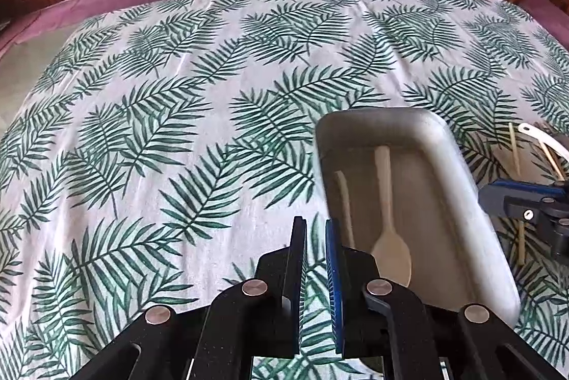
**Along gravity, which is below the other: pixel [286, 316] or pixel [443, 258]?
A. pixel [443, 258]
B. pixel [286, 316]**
A

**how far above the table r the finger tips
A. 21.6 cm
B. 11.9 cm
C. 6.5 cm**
B

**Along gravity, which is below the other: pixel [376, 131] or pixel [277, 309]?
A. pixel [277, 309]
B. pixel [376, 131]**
B

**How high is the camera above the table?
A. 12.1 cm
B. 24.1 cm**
B

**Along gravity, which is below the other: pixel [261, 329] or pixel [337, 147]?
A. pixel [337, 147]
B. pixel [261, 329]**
A

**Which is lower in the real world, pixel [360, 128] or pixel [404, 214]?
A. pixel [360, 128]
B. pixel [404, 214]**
B

